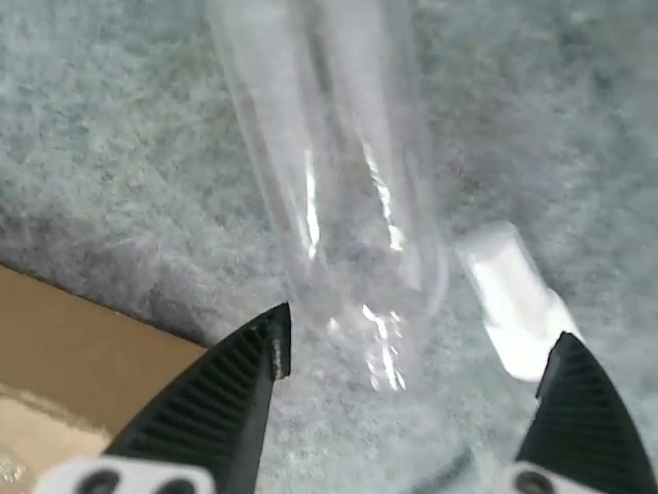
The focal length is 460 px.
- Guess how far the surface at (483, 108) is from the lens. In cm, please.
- 13.3 cm
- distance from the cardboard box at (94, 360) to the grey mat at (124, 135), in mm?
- 74 mm
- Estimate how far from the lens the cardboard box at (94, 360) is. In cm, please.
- 15.0 cm
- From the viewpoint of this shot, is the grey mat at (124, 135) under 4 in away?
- No
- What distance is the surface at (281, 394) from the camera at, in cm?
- 17.7 cm
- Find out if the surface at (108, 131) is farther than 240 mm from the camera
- No
